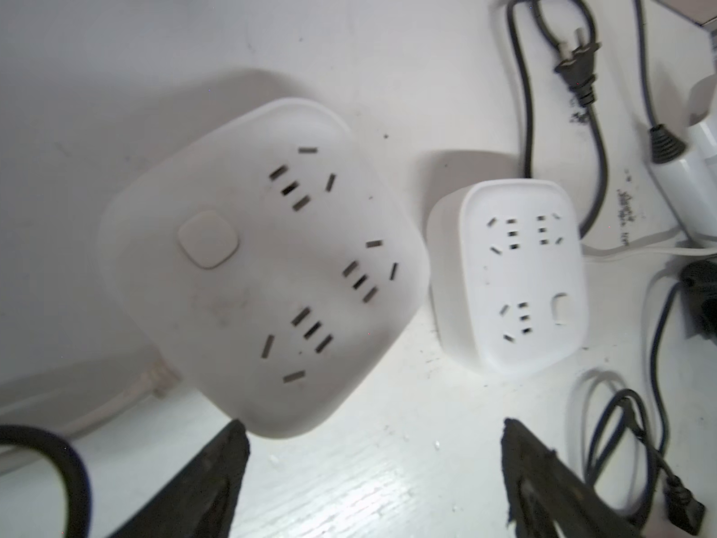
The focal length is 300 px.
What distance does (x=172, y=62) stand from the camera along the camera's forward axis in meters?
0.123

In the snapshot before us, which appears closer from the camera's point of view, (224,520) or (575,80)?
(224,520)

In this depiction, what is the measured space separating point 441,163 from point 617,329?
8.21 inches

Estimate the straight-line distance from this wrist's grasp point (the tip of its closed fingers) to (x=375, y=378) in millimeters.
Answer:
55

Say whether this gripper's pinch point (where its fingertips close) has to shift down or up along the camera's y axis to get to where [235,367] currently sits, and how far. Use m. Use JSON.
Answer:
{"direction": "up", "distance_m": 0.019}

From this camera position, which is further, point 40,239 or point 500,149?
point 500,149

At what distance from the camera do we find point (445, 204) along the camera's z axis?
156 millimetres

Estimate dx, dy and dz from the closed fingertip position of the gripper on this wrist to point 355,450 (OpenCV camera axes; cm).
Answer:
(-0.6, 3.2, 4.9)

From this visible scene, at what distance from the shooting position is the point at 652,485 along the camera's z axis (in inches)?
9.32

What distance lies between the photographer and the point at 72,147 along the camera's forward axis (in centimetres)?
10.9

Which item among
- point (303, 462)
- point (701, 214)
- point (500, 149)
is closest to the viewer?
point (303, 462)

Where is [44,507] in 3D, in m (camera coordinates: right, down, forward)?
(-0.099, 0.071, 0.102)

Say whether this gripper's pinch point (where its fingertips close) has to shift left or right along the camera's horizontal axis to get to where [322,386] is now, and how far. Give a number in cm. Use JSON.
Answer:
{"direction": "left", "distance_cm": 1.7}

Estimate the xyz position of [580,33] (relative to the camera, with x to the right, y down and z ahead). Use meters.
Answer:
(0.185, -0.183, 0.240)

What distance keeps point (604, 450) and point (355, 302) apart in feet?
0.662

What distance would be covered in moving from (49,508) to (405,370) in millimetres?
137

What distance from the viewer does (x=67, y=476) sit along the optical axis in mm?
101

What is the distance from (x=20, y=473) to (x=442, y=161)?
0.691ft

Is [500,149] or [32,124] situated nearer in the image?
[32,124]

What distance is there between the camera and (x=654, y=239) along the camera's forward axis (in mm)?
278

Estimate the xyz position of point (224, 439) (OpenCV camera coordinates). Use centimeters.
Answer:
(-3.7, 4.4, 8.7)

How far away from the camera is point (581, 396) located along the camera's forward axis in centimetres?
21.8

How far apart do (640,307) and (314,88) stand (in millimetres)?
318

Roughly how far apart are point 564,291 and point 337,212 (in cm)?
14.2

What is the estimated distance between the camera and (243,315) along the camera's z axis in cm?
10.2

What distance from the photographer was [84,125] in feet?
0.364

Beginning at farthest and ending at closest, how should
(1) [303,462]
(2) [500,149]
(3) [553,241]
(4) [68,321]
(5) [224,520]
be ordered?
1. (2) [500,149]
2. (3) [553,241]
3. (1) [303,462]
4. (4) [68,321]
5. (5) [224,520]
